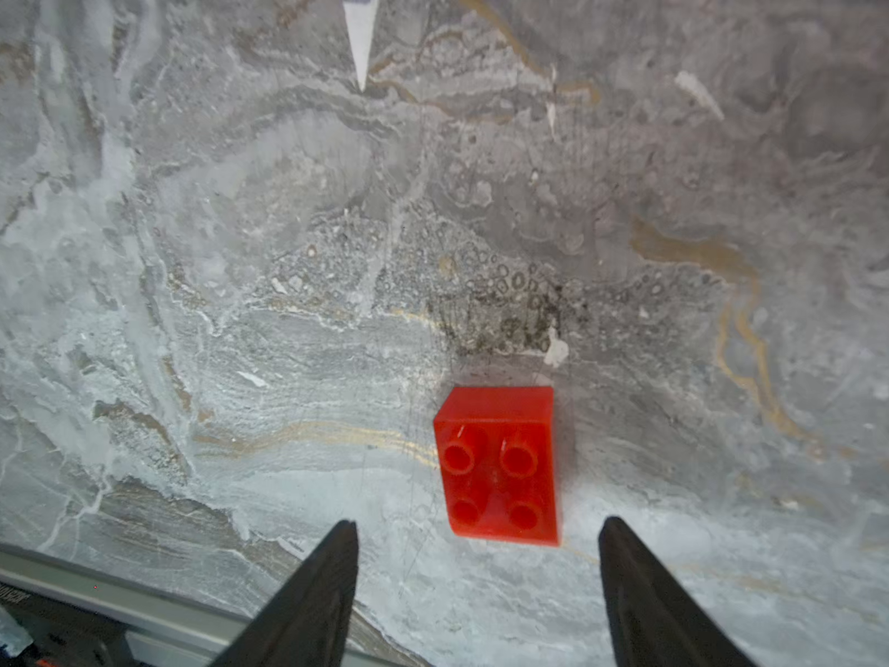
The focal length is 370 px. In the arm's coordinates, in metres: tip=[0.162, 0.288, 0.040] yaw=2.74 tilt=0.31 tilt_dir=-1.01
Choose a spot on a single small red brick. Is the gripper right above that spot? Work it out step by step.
Single small red brick: pixel (498, 468)
Going straight down, the gripper lands at: (496, 505)
Offset right in the image ~ 0.000 m
Offset up in the image ~ 0.011 m
Image right, in the arm's axes = (cos(yaw), sin(yaw)) = (cos(2.74), sin(2.74)) = (-0.920, 0.391)
Image up, in the arm's axes = (-sin(yaw), cos(yaw)) = (-0.391, -0.920)
Move = offset right * image right + offset up * image up = 0.000 * (-0.920, 0.391) + 0.011 * (-0.391, -0.920) = (-0.004, -0.010) m
Target = tip + move = (0.162, 0.288) + (-0.004, -0.010) = (0.158, 0.278) m
Distance to move = sqrt((-0.004)**2 + (-0.010)**2) = 0.011 m
Lined up (within 0.02 m)? 0.011 < 0.02, so yes
